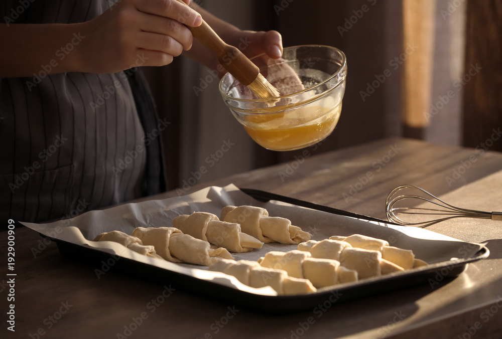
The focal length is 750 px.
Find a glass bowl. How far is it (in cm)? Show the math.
Pixel: (296, 98)
Edges: (241, 123), (346, 68)
Apparent size = √((346 − 241)² + (123 − 68)²) = 119 px
Actual size ≈ 12.8 cm
Depth = focal length × actual size ÷ apparent size = 750 × 12.8 ÷ 119 = 80.7 cm
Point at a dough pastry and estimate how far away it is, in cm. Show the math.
Pixel: (264, 277)
Edges: (212, 265), (315, 291)
Apparent size = √((315 − 212)² + (291 − 265)²) = 106 px
Actual size ≈ 9.3 cm
Depth = focal length × actual size ÷ apparent size = 750 × 9.3 ÷ 106 = 65.8 cm
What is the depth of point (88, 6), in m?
0.933
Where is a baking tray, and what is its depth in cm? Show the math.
Pixel: (293, 300)
Edges: (40, 233), (486, 255)
Apparent size = √((486 − 40)² + (255 − 233)²) = 447 px
Actual size ≈ 38.9 cm
Depth = focal length × actual size ÷ apparent size = 750 × 38.9 ÷ 447 = 65.3 cm
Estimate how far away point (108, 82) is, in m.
0.978
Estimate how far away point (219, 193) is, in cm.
89.6
